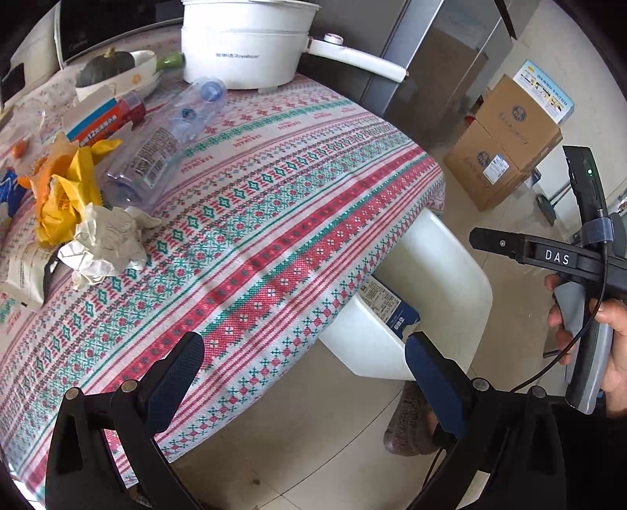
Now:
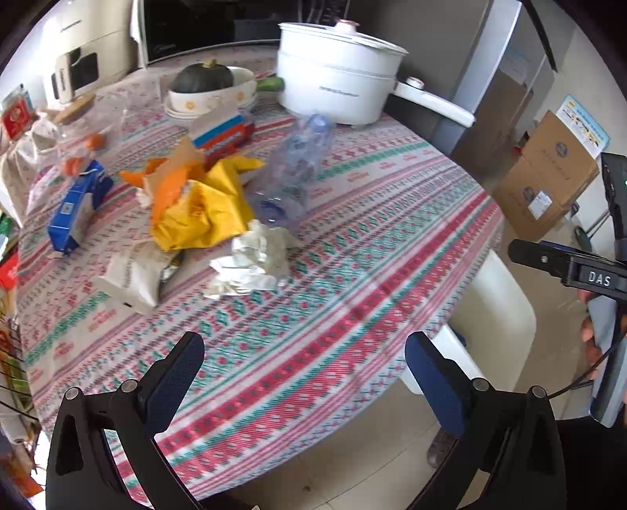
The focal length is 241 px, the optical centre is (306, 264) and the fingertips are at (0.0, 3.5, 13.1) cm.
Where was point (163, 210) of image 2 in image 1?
[41, 208]
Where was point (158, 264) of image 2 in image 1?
[42, 261]
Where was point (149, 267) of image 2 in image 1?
[35, 265]
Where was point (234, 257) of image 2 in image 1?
[70, 244]
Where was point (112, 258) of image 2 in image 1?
[10, 262]
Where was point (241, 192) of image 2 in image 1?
[89, 177]
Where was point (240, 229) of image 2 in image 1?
[86, 215]
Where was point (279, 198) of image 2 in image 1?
[123, 175]
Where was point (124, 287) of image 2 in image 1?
[21, 288]
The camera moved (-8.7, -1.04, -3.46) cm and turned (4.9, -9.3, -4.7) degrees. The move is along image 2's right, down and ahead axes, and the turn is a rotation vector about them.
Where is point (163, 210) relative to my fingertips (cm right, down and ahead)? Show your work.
Match in image 1: (41, 208)
Lens distortion: too large to triangulate
Depth: about 18.4 cm
Right of the camera: about -12.7 cm
Down from the camera: about -4.8 cm
Offset = (right, down, depth) - fingertips = (-12.7, -4.8, 18.4) - (0.0, 3.5, 13.1) = (-12.7, -8.3, 5.3) cm
Would the fingertips close on that exact spot? no
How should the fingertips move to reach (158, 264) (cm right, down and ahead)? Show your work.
Match in image 1: (42, 261)
Lens distortion: too large to triangulate
Depth: about 18.8 cm
Right of the camera: about -13.3 cm
Down from the camera: about 0.0 cm
Offset = (right, down, depth) - fingertips = (-13.3, 0.0, 18.8) - (0.0, 3.5, 13.1) = (-13.3, -3.5, 5.7) cm
Would the fingertips close on that exact spot? no
